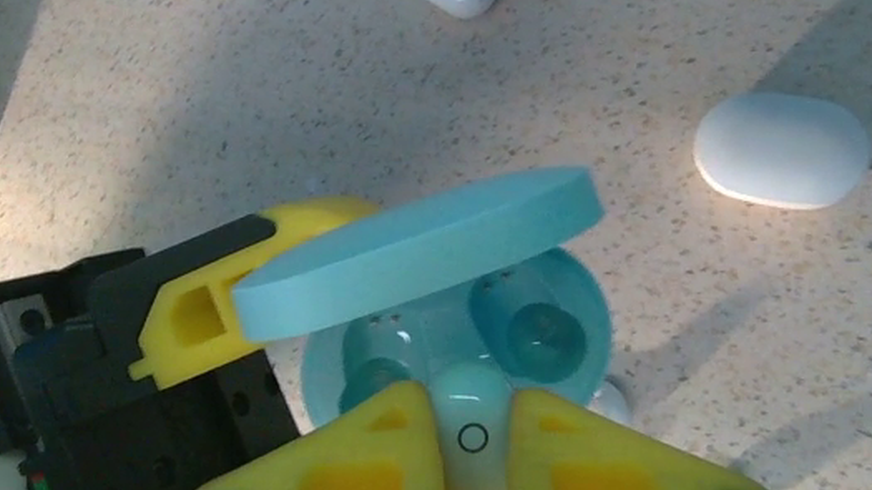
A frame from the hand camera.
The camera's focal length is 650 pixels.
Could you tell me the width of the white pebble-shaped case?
4.2 centimeters
